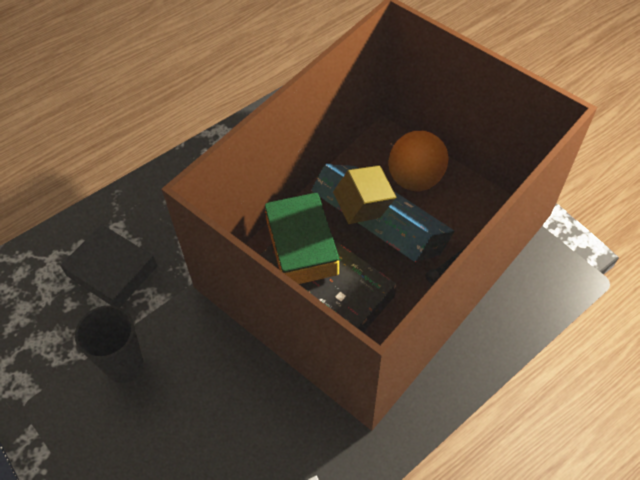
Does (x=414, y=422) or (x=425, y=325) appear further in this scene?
(x=414, y=422)

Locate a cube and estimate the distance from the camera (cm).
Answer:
(364, 194), 89.4 cm

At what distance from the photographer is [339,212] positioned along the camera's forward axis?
105.4cm

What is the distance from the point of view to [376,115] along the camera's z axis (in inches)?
44.66

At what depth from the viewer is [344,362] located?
790 mm

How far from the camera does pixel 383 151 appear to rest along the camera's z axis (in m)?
1.111

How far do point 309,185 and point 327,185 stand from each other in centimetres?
10.3

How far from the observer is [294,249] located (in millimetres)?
924

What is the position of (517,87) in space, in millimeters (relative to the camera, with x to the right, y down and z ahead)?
(240, -185, 917)

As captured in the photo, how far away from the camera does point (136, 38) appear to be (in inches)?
83.84

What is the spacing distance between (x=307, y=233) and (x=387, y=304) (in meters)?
0.140

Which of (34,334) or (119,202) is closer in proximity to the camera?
(34,334)

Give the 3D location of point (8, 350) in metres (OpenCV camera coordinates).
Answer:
(-0.394, 0.140, 0.955)

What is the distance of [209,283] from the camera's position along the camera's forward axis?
934 millimetres

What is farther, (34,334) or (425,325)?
(34,334)

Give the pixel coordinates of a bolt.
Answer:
(440, 270)

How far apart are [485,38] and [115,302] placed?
4.900 ft

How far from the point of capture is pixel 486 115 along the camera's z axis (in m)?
0.989

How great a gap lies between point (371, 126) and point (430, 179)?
0.535 feet
